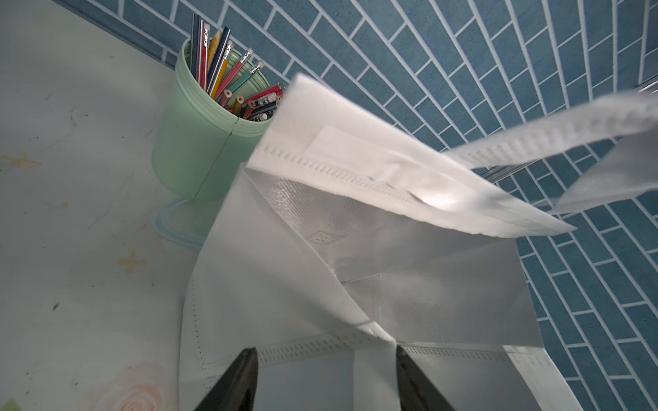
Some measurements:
Question: How far is the spot at pixel column 80, row 49 from me, looking through this camera? Roughly is fine.
Answer: Its depth is about 31 cm.

Question: How far is the spot at pixel column 381, row 55 from me, looking through this camera? Roughly is fine.
Answer: Its depth is about 44 cm.

Question: How far is the spot at pixel column 548, row 83 from me, looking through this camera? Roughly is fine.
Answer: Its depth is about 53 cm.

Question: How far is the spot at pixel column 476, row 44 from me, looking through this camera? Roughly is fine.
Answer: Its depth is about 45 cm.

Question: How far is the spot at pixel column 48, row 86 from me, looking through this camera? Roughly is fine.
Answer: Its depth is about 27 cm.

Question: How far is the spot at pixel column 480, row 110 from me, looking through this camera? Roughly is fine.
Answer: Its depth is about 57 cm.

